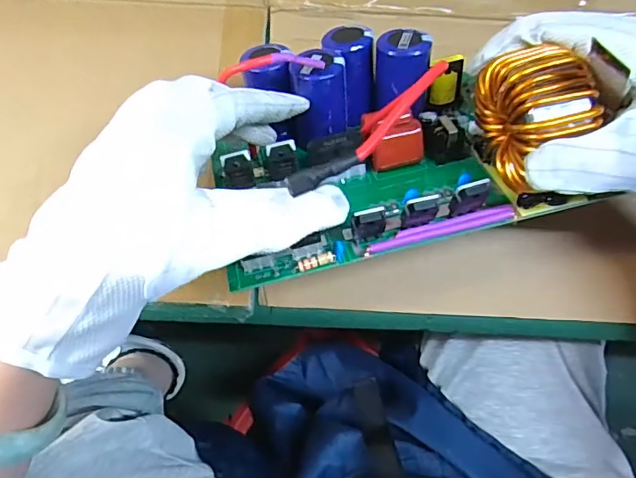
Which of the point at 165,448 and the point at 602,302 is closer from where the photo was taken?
the point at 602,302

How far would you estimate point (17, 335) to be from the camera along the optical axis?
7.22 inches

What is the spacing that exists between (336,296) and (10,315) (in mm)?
192

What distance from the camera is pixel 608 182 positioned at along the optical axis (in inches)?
8.40

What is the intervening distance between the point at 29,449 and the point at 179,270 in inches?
3.89

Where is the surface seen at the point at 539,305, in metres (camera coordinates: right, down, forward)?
(0.144, 0.043, 0.333)

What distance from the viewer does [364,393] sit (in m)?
0.485

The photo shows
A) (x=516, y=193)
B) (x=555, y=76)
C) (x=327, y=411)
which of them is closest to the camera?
(x=555, y=76)

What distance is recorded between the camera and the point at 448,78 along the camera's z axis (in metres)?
0.296

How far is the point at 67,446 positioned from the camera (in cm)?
32.0

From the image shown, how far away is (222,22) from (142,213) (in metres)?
0.193

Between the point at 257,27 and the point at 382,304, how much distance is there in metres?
0.204

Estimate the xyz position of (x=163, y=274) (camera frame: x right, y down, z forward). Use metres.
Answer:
(-0.062, 0.014, 0.200)

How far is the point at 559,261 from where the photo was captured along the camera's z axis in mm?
334

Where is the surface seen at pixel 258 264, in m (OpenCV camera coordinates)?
(-0.029, 0.012, 0.242)

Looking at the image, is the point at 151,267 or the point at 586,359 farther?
the point at 586,359

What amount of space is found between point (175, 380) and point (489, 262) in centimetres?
46.7

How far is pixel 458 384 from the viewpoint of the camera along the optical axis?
45.2 centimetres

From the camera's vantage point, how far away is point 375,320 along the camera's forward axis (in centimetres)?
33.6

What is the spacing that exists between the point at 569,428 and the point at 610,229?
0.187 metres

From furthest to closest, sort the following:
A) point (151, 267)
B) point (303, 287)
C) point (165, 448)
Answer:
point (165, 448), point (303, 287), point (151, 267)

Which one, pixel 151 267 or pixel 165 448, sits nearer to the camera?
pixel 151 267

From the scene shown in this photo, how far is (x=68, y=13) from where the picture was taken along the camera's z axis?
1.102 ft
